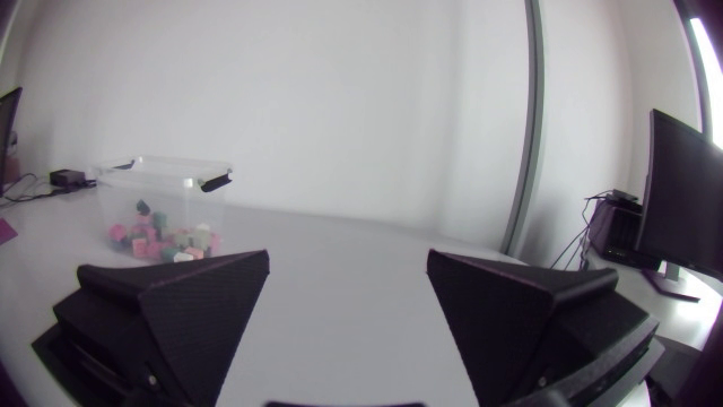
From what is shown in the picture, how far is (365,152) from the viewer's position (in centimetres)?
79.0

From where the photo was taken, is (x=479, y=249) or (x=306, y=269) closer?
(x=306, y=269)

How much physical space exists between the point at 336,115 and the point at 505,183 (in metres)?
0.67

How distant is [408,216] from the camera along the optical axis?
84.5 cm

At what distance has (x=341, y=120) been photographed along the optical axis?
76.4cm

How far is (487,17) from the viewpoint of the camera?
70.4 cm

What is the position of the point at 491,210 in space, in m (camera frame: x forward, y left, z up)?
(0.864, -0.530, -0.077)

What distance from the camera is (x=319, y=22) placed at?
2.258 ft

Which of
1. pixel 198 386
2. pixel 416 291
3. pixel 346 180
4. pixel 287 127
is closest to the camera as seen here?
pixel 198 386

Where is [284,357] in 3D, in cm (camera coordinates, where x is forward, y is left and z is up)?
(25.0, 7.9, -19.7)

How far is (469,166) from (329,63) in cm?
57.5

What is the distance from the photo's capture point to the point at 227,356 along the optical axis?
70 millimetres

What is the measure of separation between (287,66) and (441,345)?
799mm

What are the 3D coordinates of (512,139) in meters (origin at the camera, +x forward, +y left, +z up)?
(0.812, -0.600, 0.190)

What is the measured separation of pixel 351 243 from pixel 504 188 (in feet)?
2.08

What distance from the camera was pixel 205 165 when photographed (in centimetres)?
47.6

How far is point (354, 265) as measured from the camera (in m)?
0.51

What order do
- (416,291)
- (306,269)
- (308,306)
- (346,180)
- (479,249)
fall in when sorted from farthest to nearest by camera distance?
(346,180), (479,249), (306,269), (416,291), (308,306)

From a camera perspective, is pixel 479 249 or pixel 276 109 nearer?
pixel 479 249

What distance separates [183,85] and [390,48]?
0.71 m

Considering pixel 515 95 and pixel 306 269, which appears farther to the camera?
pixel 515 95

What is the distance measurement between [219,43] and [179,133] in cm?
33.8

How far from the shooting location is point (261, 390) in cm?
19.4
